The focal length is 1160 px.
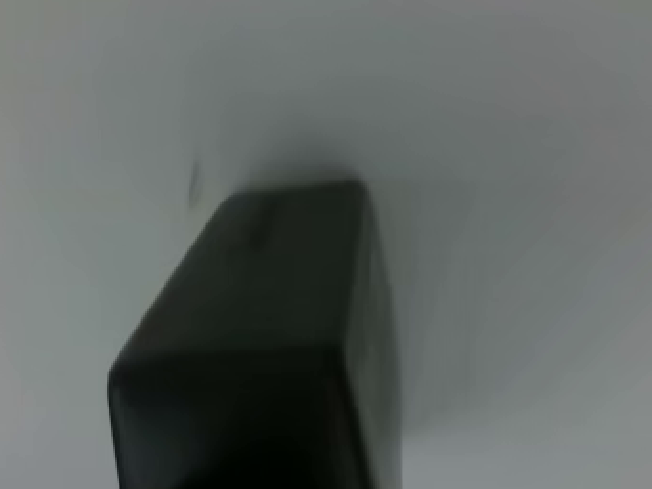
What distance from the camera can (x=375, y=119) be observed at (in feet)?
0.791

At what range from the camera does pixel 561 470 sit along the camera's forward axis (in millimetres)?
262

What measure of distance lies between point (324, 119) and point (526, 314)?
60mm

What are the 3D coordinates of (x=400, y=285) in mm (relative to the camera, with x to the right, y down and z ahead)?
(16, 9, 251)

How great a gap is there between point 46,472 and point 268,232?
0.100 meters

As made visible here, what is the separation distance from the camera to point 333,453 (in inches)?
5.78

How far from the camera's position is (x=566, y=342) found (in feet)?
0.827

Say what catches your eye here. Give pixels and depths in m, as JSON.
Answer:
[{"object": "pump bottle", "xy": [260, 407], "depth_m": 0.145}]

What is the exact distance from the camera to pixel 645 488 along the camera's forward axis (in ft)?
0.858

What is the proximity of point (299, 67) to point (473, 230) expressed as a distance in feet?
0.164

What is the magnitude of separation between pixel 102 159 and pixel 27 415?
0.065 m

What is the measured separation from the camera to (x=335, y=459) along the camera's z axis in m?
0.147

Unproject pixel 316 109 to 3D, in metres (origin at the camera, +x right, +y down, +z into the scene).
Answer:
(-0.002, -0.028, 0.241)

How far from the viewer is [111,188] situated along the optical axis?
24.9 cm

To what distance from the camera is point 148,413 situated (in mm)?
147
